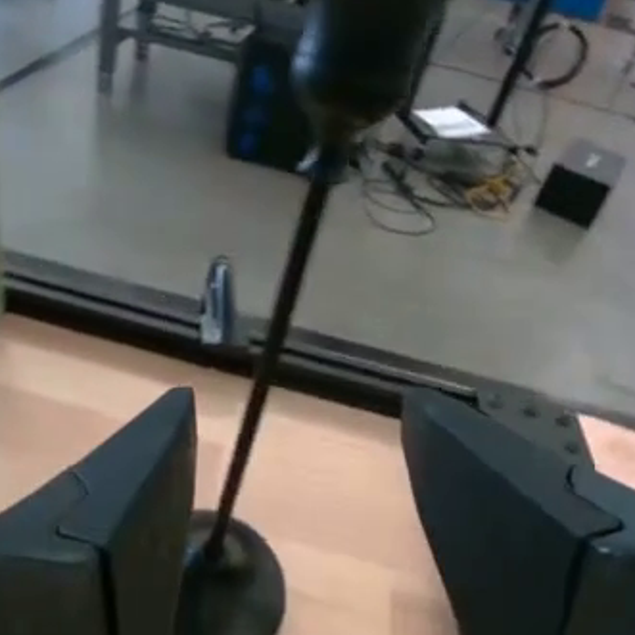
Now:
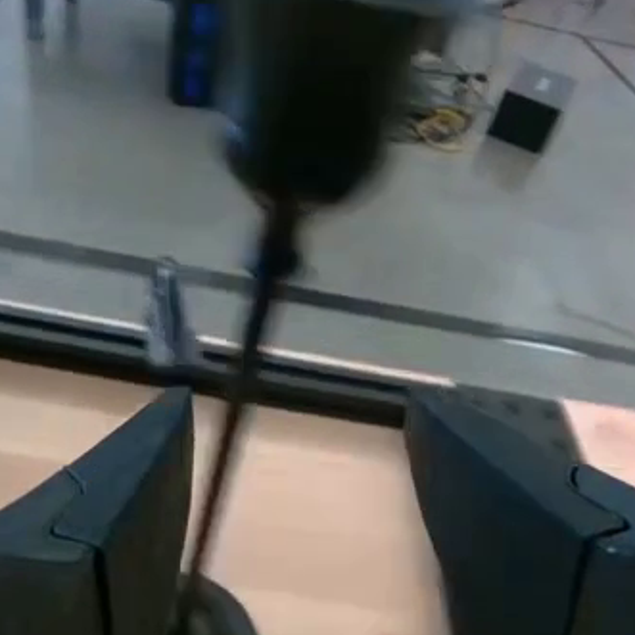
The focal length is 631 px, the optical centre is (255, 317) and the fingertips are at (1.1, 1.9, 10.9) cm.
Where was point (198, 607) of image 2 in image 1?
[232, 532]
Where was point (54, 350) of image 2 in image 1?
[117, 324]
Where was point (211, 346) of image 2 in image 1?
[252, 334]
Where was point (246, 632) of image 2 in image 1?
[272, 569]
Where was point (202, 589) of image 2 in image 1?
[235, 526]
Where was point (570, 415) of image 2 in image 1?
[582, 428]
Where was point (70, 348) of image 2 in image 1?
[130, 323]
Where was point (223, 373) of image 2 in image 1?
[257, 355]
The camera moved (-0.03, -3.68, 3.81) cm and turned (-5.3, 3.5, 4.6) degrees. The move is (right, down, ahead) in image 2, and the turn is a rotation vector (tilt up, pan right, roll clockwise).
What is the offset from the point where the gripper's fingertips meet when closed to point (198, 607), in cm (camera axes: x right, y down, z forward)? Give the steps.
Match in image 1: (232, 532)
Lens distortion: small
With the camera's turn undone = (232, 532) rotated by (5.3, -3.5, -4.6) degrees = (209, 472)
Parallax in y = 472 − 607 = -135 px
Pixels from centre = 472 − 317 = 155 px
Depth = (focal length × move down − pixels from centre × move ahead) / parallax = (631 × (-3.68) − 155 × 3.81) / (-135) = (-2322.08 − 590.55) / (-135) = -2912.63 / (-135) = 21.6 cm
Right of the camera = (x − centre x) × depth / focal length = (198 − 255) × 21.6 / 631 = -2.0 cm
Down from the camera = (y − centre y) × depth / focal length = (607 − 317) × 21.6 / 631 = 9.9 cm
From the fingertips = (right, down, depth) − fingertips = (-2.0, 9.9, 21.6) − (1.1, 1.9, 10.9) = (-3.1, 8.0, 10.7) cm
Between the fingers? no
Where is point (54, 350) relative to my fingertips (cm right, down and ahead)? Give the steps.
Match in image 1: (117, 324)
Lens distortion: small
With the camera's turn undone = (117, 324) rotated by (5.3, -3.5, -4.6) degrees = (74, 278)
Parallax in y = 278 − 350 = -72 px
Pixels from centre = 278 − 317 = -39 px
Depth = (focal length × move down − pixels from centre × move ahead) / parallax = (631 × (-3.68) − (-39) × 3.81) / (-72) = (-2322.08 − (-148.59)) / (-72) = -2173.49 / (-72) = 30.2 cm
Right of the camera = (x − centre x) × depth / focal length = (54 − 255) × 30.2 / 631 = -9.6 cm
Down from the camera = (y − centre y) × depth / focal length = (350 − 317) × 30.2 / 631 = 1.6 cm
From the fingertips = (right, down, depth) − fingertips = (-9.6, 1.6, 30.2) − (1.1, 1.9, 10.9) = (-10.7, -0.3, 19.3) cm
Between the fingers? no
